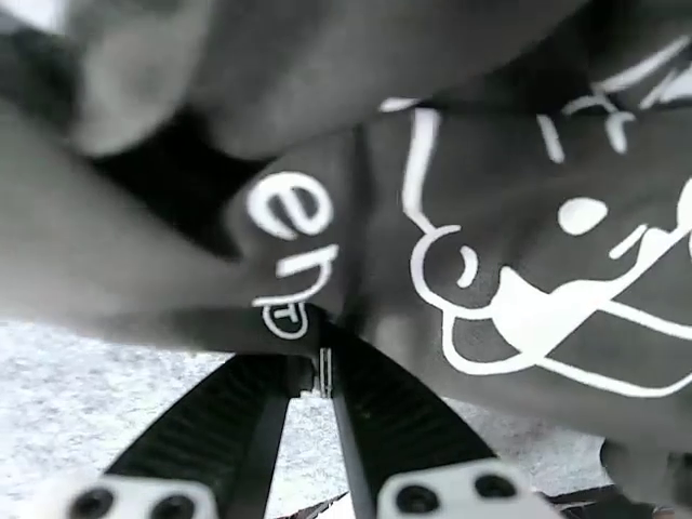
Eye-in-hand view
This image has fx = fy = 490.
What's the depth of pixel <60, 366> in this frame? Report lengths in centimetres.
Roughly 15.0 cm.
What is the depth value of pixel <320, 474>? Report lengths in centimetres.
Roughly 21.4 cm.
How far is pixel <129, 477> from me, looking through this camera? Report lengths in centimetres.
Roughly 7.8 cm.
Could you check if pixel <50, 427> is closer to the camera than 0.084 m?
No.
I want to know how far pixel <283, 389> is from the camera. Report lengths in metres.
Roughly 0.115 m.
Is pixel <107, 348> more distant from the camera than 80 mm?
Yes.
